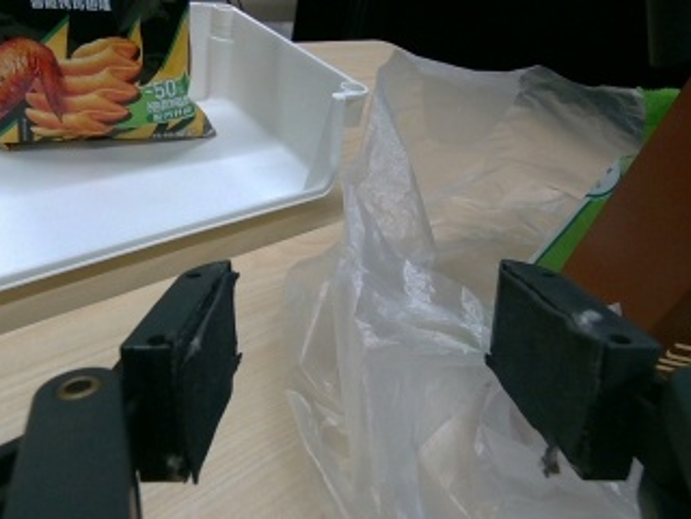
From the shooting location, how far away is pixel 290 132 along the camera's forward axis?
0.37 meters

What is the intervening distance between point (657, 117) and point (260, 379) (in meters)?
0.19

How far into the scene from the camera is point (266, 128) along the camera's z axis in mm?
396

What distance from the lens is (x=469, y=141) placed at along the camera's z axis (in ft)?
0.76

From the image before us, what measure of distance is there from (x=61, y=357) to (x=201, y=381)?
16.6 cm

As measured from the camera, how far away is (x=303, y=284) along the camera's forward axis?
0.847 feet

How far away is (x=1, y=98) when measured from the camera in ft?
0.92

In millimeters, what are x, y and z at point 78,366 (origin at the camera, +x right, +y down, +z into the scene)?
(-119, 48, 204)

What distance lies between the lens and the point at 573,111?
0.27m

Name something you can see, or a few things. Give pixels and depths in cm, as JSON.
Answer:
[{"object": "chip bag", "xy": [74, 70], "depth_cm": 27.9}]

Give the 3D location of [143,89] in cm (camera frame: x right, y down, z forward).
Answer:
(-13.4, -11.3, 30.5)

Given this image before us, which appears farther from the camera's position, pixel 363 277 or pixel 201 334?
pixel 363 277

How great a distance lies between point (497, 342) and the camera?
10.5 cm

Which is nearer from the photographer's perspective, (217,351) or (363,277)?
(217,351)

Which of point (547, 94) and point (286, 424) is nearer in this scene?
point (286, 424)

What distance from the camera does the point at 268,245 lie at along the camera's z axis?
29.6cm

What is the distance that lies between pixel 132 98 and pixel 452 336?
10.75 inches
